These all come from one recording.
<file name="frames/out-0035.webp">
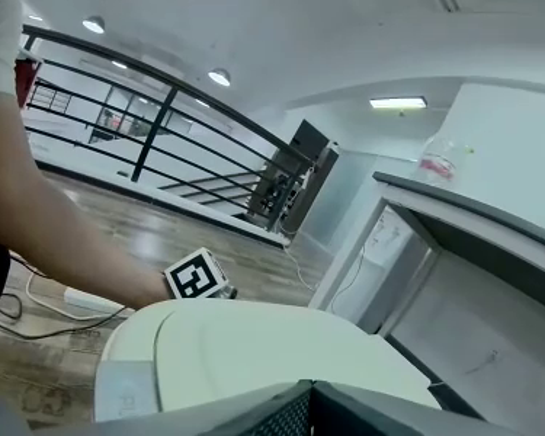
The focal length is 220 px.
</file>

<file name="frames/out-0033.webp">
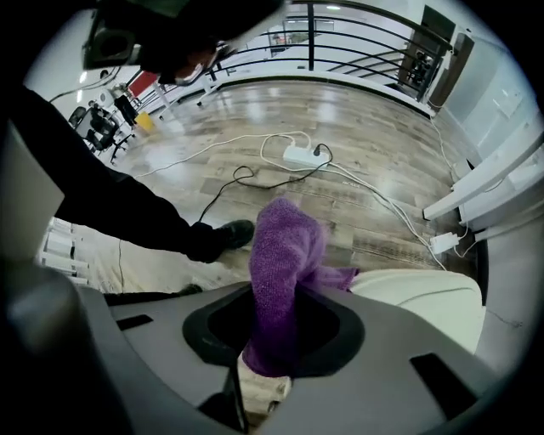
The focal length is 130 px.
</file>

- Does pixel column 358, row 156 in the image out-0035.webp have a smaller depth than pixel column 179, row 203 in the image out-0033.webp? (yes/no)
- no
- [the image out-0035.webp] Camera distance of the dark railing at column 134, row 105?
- around 1.82 meters
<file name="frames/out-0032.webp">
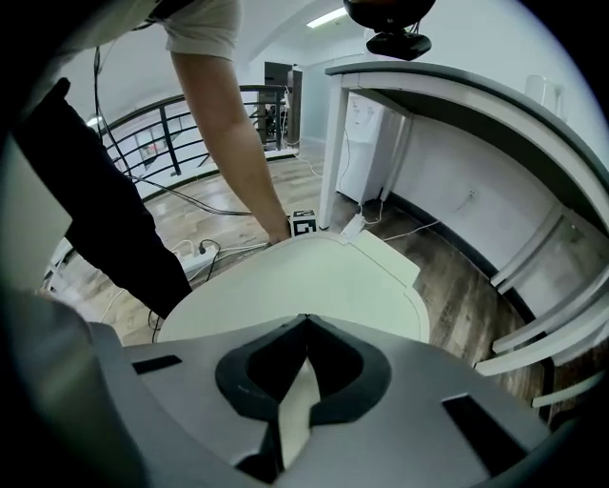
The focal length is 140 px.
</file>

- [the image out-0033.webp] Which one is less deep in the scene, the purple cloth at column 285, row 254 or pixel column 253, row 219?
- the purple cloth at column 285, row 254
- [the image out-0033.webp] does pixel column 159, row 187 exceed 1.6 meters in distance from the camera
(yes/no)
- no
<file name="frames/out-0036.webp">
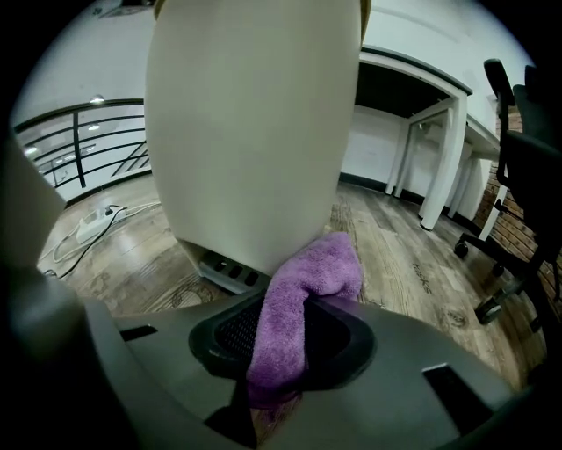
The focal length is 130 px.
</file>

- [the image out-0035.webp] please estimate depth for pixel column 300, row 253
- around 2.68 meters
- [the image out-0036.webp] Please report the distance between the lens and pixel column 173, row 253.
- around 0.23 meters
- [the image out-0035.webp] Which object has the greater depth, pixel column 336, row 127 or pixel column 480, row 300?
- pixel column 336, row 127
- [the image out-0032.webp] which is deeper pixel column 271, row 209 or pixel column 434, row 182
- pixel column 434, row 182
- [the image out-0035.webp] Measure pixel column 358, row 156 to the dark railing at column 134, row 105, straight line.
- around 4.31 meters
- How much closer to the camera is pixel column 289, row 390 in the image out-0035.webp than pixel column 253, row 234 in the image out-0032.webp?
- 0.71 meters
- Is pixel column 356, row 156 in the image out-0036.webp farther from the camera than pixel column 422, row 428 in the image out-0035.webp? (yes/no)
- yes
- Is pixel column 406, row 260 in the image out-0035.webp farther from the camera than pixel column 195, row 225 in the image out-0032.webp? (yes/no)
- yes
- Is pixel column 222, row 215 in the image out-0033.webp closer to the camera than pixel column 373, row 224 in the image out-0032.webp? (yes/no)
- yes
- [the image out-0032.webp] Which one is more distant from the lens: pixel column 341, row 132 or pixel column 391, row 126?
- pixel column 391, row 126
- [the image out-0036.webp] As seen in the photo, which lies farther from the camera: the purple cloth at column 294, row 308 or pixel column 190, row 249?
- pixel column 190, row 249
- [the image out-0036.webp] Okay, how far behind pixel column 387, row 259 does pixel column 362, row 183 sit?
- around 0.86 meters
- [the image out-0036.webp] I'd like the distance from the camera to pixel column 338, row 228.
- around 0.38 meters
